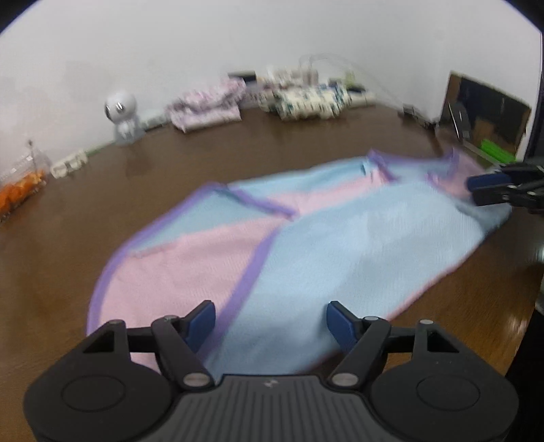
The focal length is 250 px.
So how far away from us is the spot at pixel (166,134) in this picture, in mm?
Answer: Roughly 489 millimetres from the viewpoint.
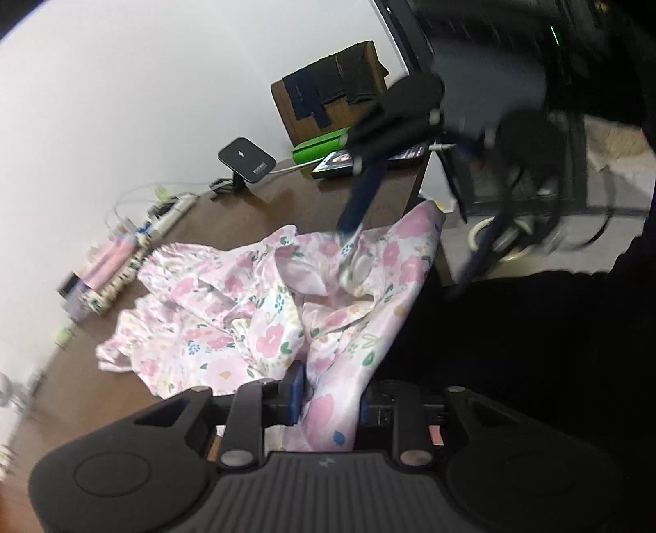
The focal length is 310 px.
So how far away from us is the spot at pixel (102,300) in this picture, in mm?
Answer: Roughly 429 millimetres from the viewpoint.
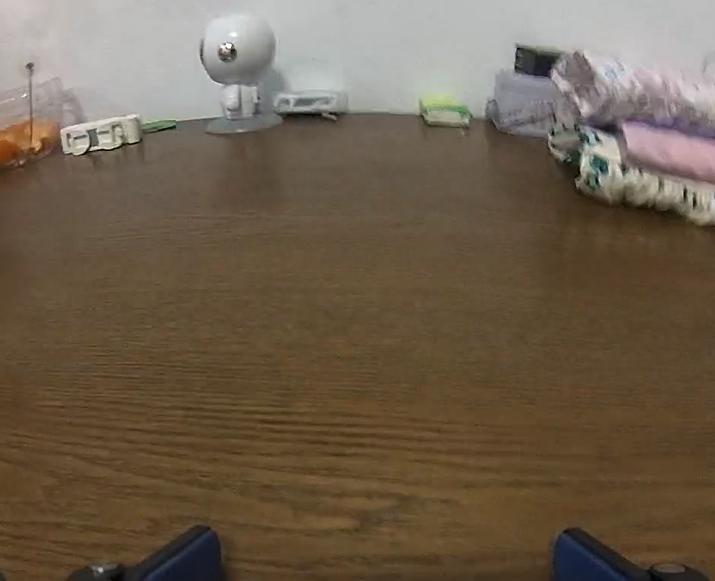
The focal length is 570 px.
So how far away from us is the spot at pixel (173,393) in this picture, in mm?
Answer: Roughly 216 millimetres from the viewpoint.
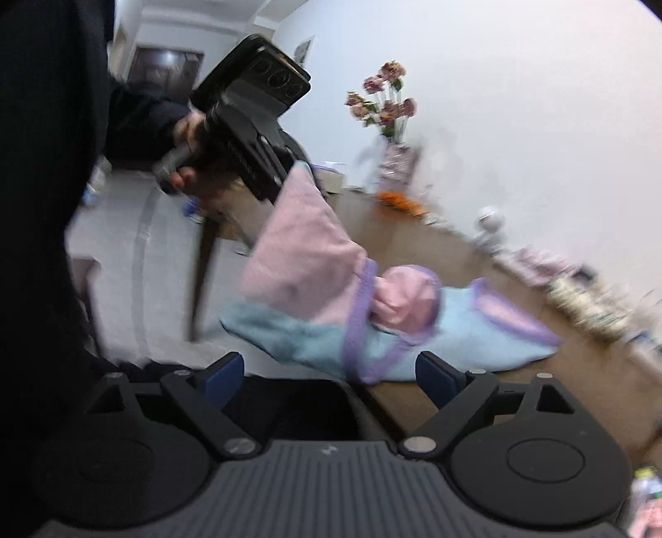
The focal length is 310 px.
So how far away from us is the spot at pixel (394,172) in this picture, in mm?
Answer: Roughly 1156 millimetres from the viewpoint.
